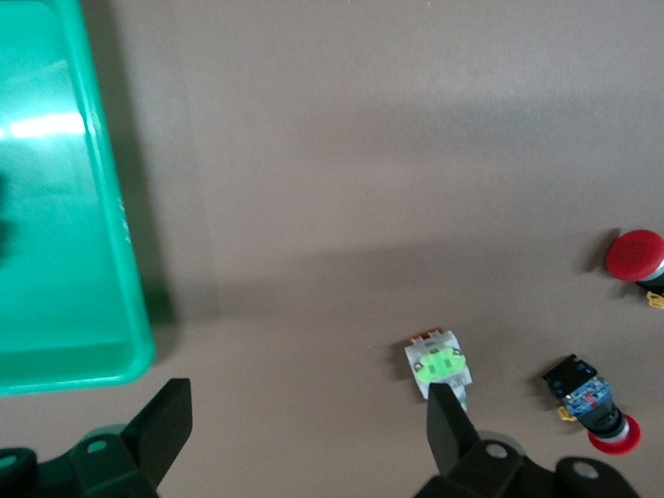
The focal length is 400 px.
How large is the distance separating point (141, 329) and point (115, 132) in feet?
0.41

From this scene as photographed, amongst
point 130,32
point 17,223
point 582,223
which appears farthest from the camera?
point 582,223

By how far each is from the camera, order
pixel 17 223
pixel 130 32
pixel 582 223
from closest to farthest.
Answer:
pixel 130 32 → pixel 17 223 → pixel 582 223

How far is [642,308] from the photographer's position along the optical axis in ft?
1.05

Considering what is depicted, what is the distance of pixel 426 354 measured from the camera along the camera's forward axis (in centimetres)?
28.4

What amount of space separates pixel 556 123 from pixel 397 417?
0.25 m

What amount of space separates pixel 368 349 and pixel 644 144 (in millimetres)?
243

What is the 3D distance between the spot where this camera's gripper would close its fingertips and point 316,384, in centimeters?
15.3

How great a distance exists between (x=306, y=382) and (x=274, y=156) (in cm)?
17.1

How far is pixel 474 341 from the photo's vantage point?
31.4 cm

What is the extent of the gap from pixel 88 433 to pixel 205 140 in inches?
9.56

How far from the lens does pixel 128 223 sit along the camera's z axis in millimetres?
261

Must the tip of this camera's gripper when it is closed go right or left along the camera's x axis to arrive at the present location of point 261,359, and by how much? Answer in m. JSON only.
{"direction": "left", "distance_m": 0.045}

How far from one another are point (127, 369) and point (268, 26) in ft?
0.77

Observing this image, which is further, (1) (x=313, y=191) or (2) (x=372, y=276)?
(2) (x=372, y=276)

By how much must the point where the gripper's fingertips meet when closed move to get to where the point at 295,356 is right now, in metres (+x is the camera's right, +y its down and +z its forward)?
(-0.020, 0.015, 0.139)

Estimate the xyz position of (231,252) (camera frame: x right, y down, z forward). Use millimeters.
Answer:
(-70, -1, 274)

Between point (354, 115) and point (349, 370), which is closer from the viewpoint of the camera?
point (354, 115)

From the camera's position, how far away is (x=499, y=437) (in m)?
0.35

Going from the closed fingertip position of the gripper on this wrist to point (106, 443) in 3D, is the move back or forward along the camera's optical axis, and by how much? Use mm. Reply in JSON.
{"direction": "back", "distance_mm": 59}

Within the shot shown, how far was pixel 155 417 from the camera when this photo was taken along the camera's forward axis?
4.76 inches

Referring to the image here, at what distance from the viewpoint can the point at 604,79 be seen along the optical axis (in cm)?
26.1

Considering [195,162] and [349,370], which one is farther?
[349,370]

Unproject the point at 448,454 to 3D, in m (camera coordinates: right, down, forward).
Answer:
(0.034, 0.061, 0.121)

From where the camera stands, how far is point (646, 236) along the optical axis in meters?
0.28

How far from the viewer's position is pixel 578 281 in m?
0.31

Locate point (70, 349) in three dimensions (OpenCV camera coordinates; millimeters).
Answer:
(-188, 68, 283)
